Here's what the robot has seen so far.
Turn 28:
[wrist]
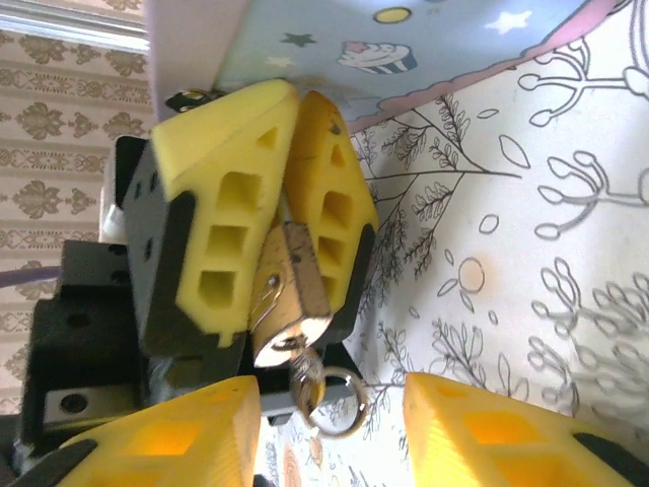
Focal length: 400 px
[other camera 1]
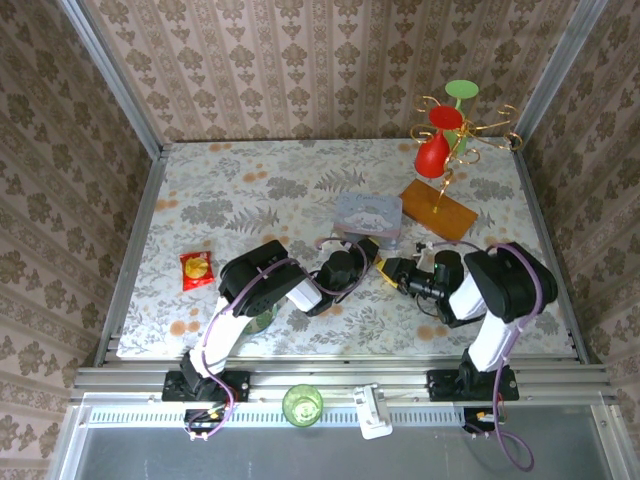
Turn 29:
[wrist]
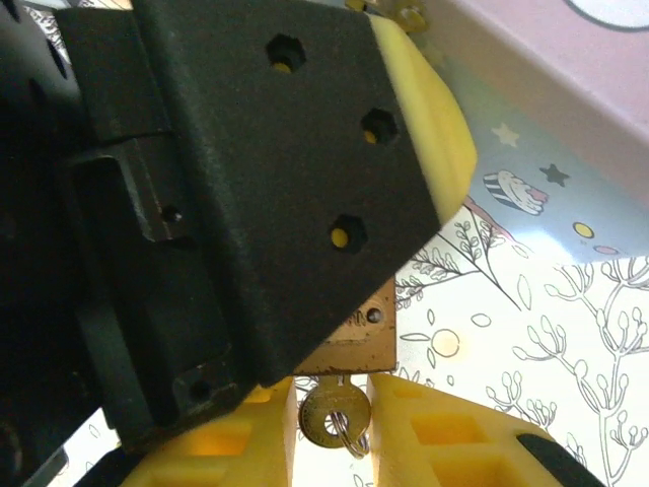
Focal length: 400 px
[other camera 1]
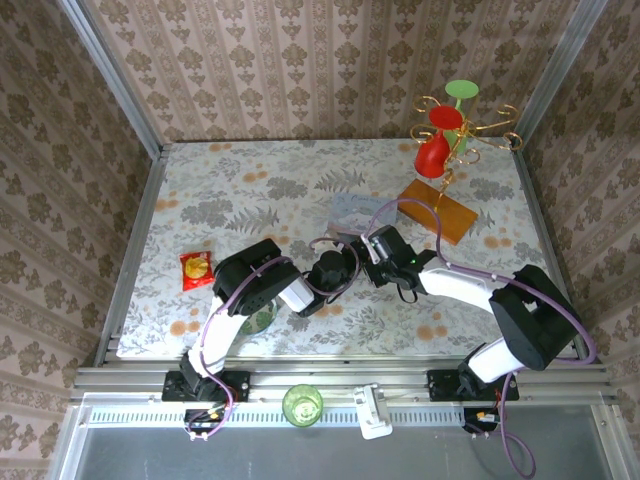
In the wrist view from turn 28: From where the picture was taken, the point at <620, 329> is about 65 mm away.
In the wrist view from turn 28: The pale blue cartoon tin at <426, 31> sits 75 mm from the camera.
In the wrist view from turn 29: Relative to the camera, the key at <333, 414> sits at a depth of 87 mm.
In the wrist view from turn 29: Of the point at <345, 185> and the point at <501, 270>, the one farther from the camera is the point at <501, 270>.
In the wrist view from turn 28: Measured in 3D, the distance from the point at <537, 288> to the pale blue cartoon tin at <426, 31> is 56 mm.
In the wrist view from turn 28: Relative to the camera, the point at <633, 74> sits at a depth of 64 mm.
